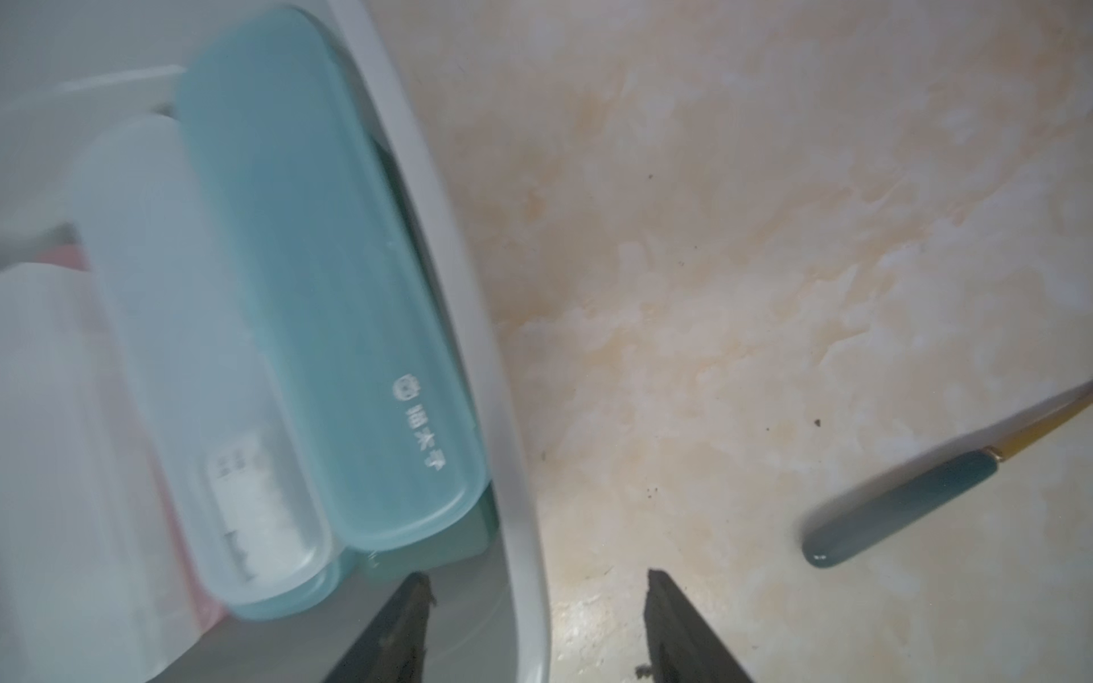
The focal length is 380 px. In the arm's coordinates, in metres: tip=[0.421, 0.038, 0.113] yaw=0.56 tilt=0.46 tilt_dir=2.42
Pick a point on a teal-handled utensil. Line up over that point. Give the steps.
Teal-handled utensil: pixel (899, 509)
Going straight down, the gripper lands at: (570, 455)
Gap right in the picture ~ 0.149 m
Gap up in the picture ~ -0.016 m
Picture right, in the arm's axes = (cos(yaw), sin(yaw)) = (cos(0.56), sin(0.56)) = (0.847, 0.531)
Picture up, in the arm's axes = (-sin(yaw), cos(yaw)) = (-0.531, 0.847)
Move = gap right * picture right + gap up * picture up = 0.149 * (0.847, 0.531) + (-0.016) * (-0.531, 0.847) = (0.135, 0.066) m
Goal = tip + move = (0.421, 0.038) + (0.135, 0.066) = (0.556, 0.104) m
Length of the move = sqrt(0.135**2 + 0.066**2) = 0.150 m
Already lined up (within 0.02 m)? 0.150 >= 0.02, so no
